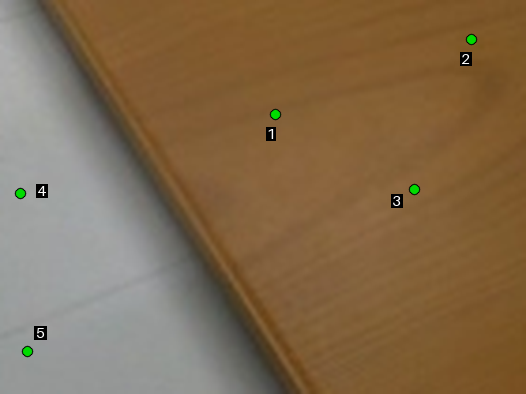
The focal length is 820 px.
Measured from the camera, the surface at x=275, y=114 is 23.8 cm away.
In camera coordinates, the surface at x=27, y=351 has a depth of 18.7 cm.
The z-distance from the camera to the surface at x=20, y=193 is 20.9 cm.
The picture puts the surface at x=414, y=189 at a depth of 23.5 cm.
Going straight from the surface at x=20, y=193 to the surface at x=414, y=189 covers 10.8 cm.
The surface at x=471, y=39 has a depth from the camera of 27.1 cm.
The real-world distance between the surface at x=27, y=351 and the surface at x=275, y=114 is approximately 9.8 cm.
